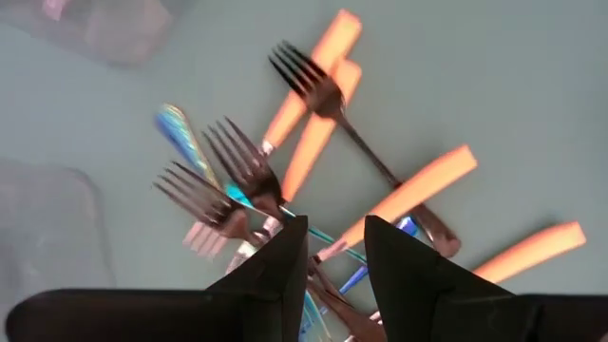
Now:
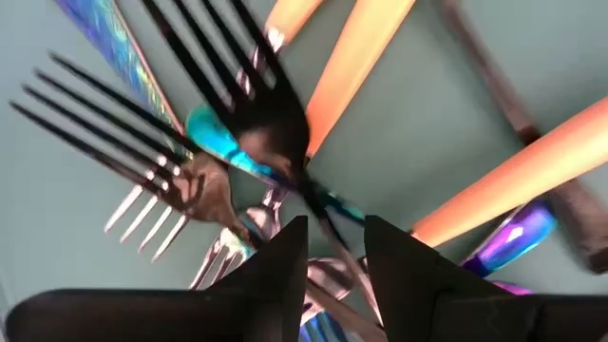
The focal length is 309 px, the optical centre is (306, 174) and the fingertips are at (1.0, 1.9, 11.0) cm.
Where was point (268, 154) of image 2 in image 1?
[263, 203]
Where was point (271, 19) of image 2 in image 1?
[265, 138]
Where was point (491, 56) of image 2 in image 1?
[372, 148]
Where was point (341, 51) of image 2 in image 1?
[298, 153]
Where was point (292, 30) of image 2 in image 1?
[275, 144]
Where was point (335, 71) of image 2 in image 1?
[296, 162]
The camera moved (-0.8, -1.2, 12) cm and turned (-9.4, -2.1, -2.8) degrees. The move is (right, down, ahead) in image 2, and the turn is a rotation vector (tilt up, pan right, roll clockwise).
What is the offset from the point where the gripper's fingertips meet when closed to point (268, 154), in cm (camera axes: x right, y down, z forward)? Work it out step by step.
Match in image 1: (263, 203)
Lens distortion: small, but there's too little parallax to triangulate reliably
Depth by eye ≈ 11.0 cm
Right of the camera = (x − centre x) × depth / focal length = (268 − 306) × 11.0 / 309 = -1.4 cm
Down from the camera = (y − centre y) × depth / focal length = (154 − 174) × 11.0 / 309 = -0.7 cm
Offset = (right, down, depth) − fingertips = (-1.4, -0.7, 11.0) − (1.0, 1.9, 11.0) = (-2.4, -2.6, 0.0) cm
Between the fingers? no
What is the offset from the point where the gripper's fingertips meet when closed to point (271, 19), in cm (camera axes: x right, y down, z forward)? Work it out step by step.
Match in image 1: (265, 138)
Lens distortion: small
Without the rotation = (265, 138) rotated by (9.4, 2.1, 2.8) degrees = (278, 84)
Parallax in y = 84 − 19 = 65 px
Pixels from centre = 84 − 174 = -90 px
Depth = (focal length × move down − pixels from centre × move ahead) / parallax = (309 × (-1.2) − (-90) × 12) / 65 = (-370.8 − (-1080)) / 65 = 709.2 / 65 = 10.9 cm
Right of the camera = (x − centre x) × depth / focal length = (271 − 306) × 10.9 / 309 = -1.2 cm
Down from the camera = (y − centre y) × depth / focal length = (19 − 174) × 10.9 / 309 = -5.5 cm
Offset = (right, down, depth) − fingertips = (-1.2, -5.5, 10.9) − (1.0, 1.9, 11.0) = (-2.2, -7.4, -0.1) cm
Between the fingers? no
